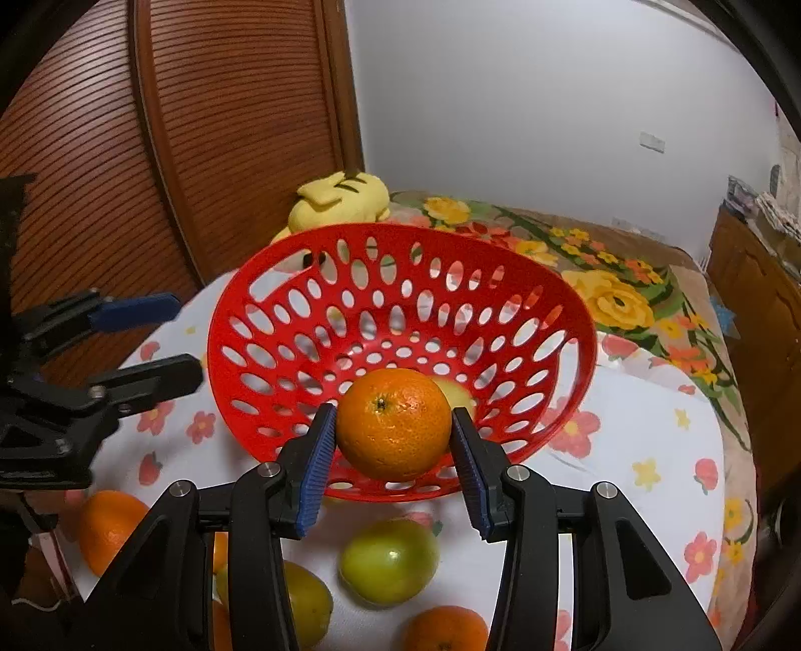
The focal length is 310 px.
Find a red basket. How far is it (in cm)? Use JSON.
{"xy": [576, 321], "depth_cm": 16.3}
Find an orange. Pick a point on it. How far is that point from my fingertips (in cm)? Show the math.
Where the fingertips would meet: pixel (394, 417), depth ≈ 12.9 cm
Orange: pixel (393, 423), depth ≈ 10.2 cm
Forward = object depth − fingertip depth = 10.2 − 12.9 = -2.7 cm
Right of the fingertips ≈ -0.1 cm
Down from the fingertips ≈ -0.5 cm
Straight-line distance = √(forward² + right² + down²) = √((-2.7)² + (-0.1)² + (-0.5)²) = 2.7 cm
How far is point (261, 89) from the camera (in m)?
0.66
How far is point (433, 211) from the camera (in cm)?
116.1
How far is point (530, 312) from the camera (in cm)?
21.4
